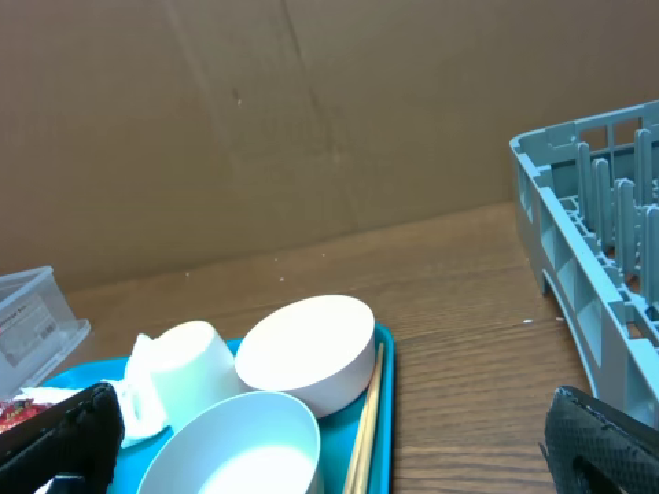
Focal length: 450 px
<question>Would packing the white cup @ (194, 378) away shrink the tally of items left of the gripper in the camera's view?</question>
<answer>yes</answer>
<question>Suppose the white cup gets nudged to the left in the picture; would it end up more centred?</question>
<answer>no</answer>
